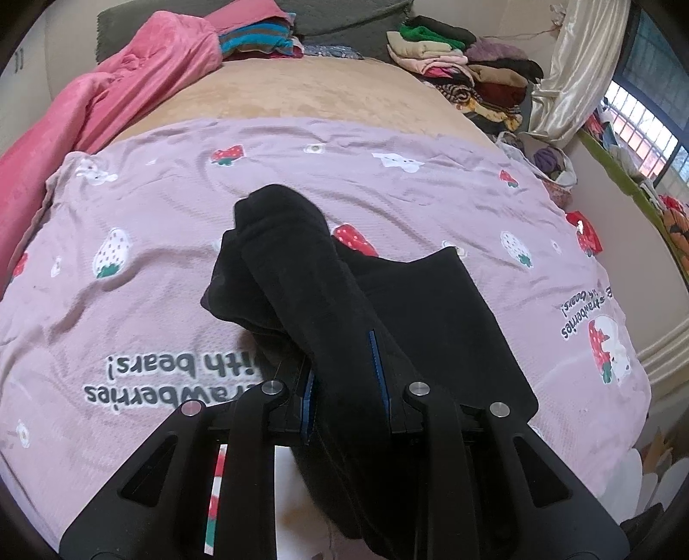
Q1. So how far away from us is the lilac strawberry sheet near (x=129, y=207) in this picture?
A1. 25.8 cm

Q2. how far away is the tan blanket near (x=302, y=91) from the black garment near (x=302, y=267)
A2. 78.8 cm

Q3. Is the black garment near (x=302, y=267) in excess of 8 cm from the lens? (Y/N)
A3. Y

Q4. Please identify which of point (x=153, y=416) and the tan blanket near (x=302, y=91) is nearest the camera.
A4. point (x=153, y=416)

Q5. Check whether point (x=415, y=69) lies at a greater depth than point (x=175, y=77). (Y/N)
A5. Y

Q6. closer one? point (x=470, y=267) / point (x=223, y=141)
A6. point (x=470, y=267)

